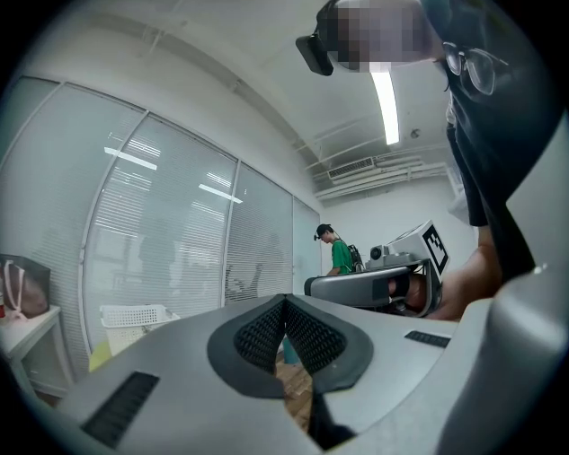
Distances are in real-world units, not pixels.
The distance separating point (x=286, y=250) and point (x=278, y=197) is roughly 77 cm.
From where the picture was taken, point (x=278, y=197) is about 192 cm away.
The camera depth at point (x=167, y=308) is 72 cm.
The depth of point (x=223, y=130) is 130 cm.
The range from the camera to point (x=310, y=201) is 273 cm.
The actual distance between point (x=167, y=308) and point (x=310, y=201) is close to 270 cm.
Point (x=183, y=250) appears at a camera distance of 90 cm.
